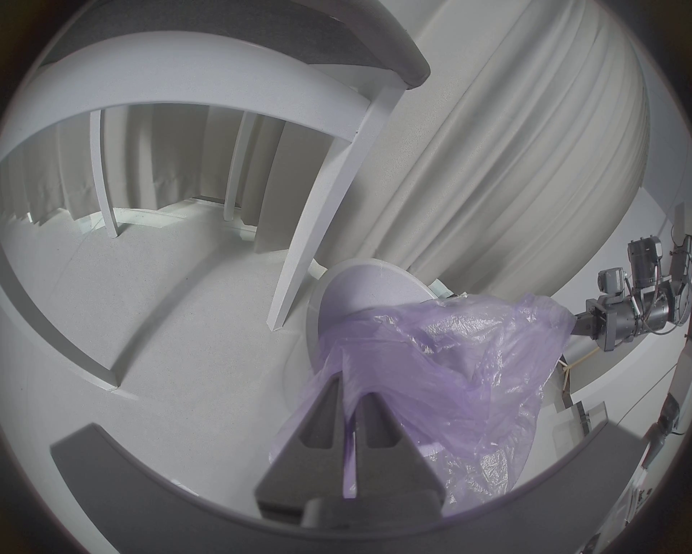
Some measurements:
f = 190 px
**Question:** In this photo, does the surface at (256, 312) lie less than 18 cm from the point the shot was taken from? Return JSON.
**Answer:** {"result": false}

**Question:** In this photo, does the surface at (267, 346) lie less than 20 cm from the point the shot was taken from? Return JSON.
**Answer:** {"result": false}

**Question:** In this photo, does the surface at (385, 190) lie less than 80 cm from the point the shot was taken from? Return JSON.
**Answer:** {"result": true}

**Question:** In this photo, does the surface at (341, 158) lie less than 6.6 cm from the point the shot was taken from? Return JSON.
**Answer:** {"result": false}

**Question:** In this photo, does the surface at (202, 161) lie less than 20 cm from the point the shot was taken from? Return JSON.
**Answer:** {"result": false}

